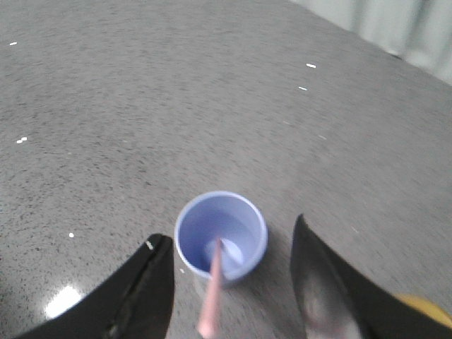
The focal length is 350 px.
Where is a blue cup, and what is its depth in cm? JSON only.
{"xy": [222, 215], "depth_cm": 35.5}
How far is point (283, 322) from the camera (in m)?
0.366
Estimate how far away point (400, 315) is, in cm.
6.7
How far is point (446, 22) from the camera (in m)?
0.461
